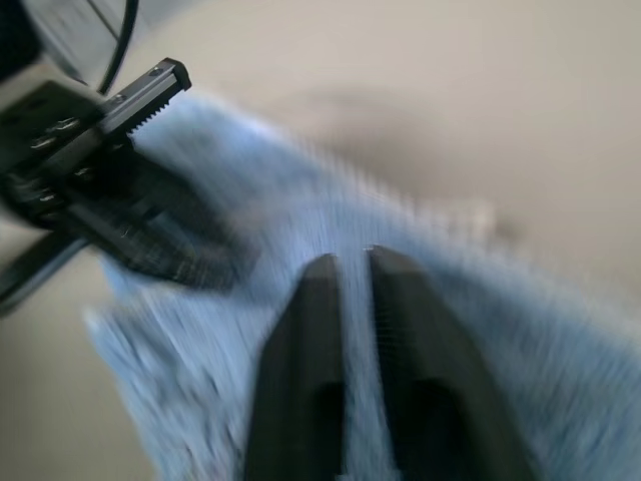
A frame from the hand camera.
[request] Estimate the camera's range to the spot at column 375, row 279.
[1] 152 millimeters [2] 84 millimeters
[reply] 2
[request] Please tell me the depth of the spot at column 61, row 138 as seen from the camera.
[1] 227 millimeters [2] 135 millimeters [3] 384 millimeters [4] 80 millimeters
[reply] 2
[request] Is the spot at column 388, row 347 at less than 100 millimeters from the camera?
[1] No [2] Yes
[reply] 2
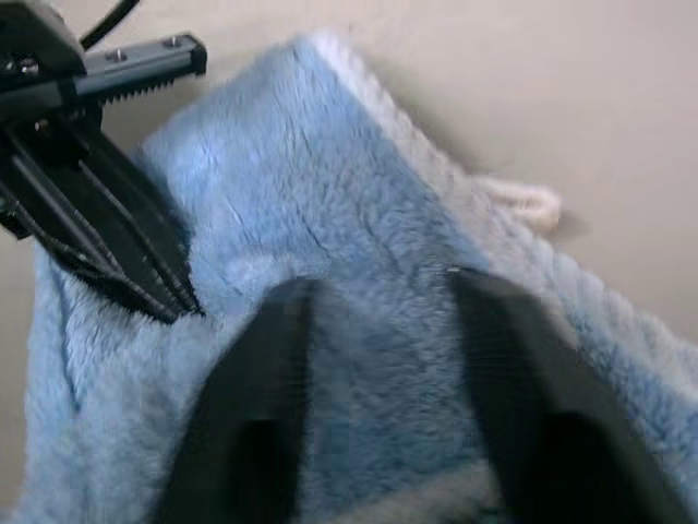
[request] Estimate the camera's range to the spot at column 47, row 144.
[1] 123 millimeters [2] 36 millimeters [3] 66 millimeters [4] 229 millimeters
[reply] 1
[request] Please tell me the depth of the spot at column 36, row 386 as seen from the camera.
[1] 168 millimeters [2] 98 millimeters [3] 285 millimeters
[reply] 2
[request] Is the spot at column 184, row 54 at less than 300 millimeters from the camera?
[1] No [2] Yes
[reply] 2
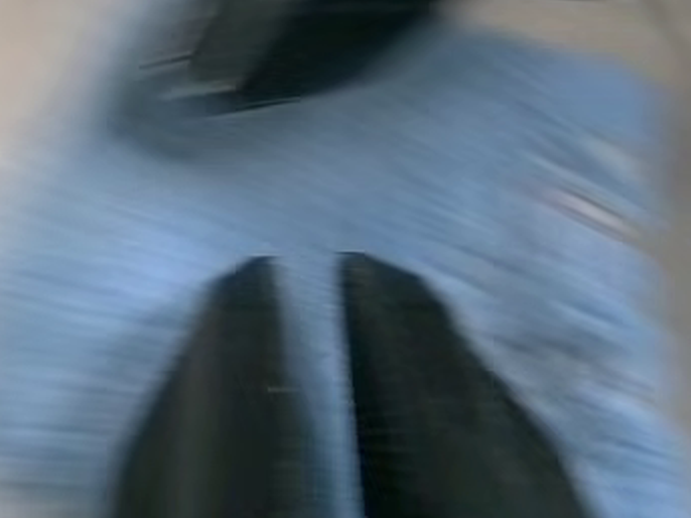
[request] Estimate the camera's range to the spot at column 266, row 408.
[1] 67 millimeters [2] 40 millimeters
[reply] 1
[request] Please tell me the depth of the spot at column 196, row 327 as seen from the camera.
[1] 78 millimeters [2] 53 millimeters [3] 36 millimeters
[reply] 1
[request] Is the spot at column 559, row 396 at less than 200 millimeters from the camera?
[1] Yes [2] No
[reply] 1
